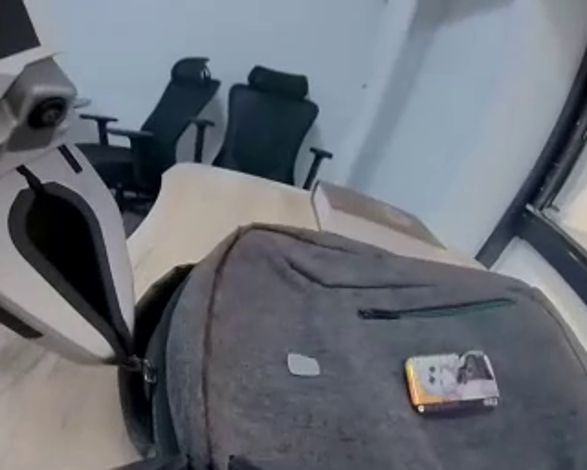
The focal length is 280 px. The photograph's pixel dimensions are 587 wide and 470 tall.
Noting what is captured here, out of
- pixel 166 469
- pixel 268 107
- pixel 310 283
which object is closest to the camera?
pixel 166 469

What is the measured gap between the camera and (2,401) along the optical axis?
84 mm

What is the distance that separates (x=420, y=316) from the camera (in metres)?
0.239

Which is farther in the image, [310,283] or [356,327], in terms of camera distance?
[310,283]

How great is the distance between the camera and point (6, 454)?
0.203ft

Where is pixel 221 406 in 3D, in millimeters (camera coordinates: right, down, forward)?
(-32, 83, 114)

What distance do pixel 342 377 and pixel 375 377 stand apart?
27 mm

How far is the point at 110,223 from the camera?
12.4 centimetres

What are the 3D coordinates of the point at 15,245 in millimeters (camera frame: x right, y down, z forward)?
(-100, -4, 72)

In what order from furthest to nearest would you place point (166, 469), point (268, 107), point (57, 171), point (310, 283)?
point (268, 107) > point (310, 283) > point (57, 171) > point (166, 469)

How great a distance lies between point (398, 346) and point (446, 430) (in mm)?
73

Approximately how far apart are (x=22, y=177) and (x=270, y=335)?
165 millimetres

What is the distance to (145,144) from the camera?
133.5 cm

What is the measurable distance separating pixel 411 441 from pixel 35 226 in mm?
236

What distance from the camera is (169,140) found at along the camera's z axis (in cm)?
147.0

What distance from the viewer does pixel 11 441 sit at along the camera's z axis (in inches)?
2.72

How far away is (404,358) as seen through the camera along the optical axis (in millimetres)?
199

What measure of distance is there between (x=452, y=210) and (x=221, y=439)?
1.063 m

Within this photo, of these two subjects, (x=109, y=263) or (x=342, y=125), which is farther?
(x=342, y=125)

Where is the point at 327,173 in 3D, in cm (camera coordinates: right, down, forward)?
(19.7, -35.3, 169.2)

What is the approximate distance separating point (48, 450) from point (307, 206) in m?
0.527

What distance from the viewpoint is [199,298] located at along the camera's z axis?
14.7 cm

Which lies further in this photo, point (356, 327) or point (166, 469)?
point (356, 327)
